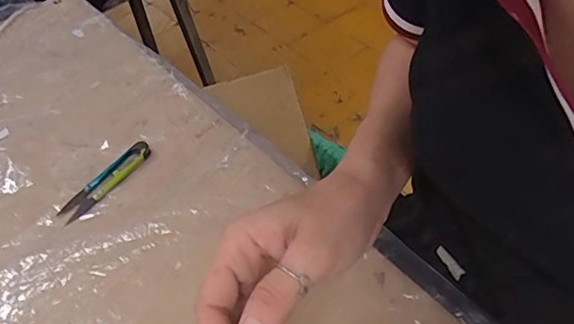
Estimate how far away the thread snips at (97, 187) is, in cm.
45.3
